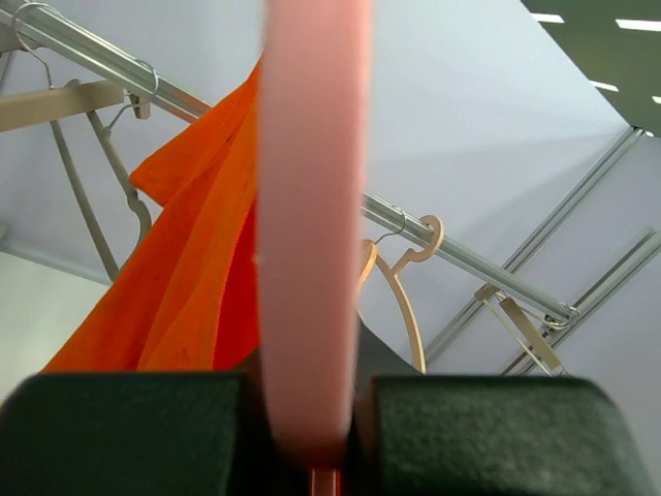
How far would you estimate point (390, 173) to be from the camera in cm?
92.3

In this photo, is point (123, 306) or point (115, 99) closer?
point (123, 306)

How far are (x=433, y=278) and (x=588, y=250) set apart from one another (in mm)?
388

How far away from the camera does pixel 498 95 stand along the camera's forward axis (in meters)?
0.883

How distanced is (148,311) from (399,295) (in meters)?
0.503

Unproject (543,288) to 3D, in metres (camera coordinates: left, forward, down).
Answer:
(-0.562, 1.061, 0.098)

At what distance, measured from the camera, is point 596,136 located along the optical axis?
100.5 centimetres

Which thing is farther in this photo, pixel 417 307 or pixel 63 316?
pixel 417 307

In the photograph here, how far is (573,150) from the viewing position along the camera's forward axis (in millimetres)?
1013

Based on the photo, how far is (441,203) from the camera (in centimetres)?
100.7

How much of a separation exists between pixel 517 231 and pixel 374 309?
1.494 ft

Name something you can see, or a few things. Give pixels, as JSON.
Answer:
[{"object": "shirt", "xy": [196, 269]}]

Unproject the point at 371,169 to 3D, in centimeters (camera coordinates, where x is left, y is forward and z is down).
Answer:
(-8.8, 90.4, -18.3)

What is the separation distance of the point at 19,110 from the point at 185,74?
1.210ft

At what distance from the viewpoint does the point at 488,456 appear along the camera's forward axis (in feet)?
0.099

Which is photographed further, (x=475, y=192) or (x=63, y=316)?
(x=475, y=192)

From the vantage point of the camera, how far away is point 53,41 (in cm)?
38.4

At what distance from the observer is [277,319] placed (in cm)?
6.2
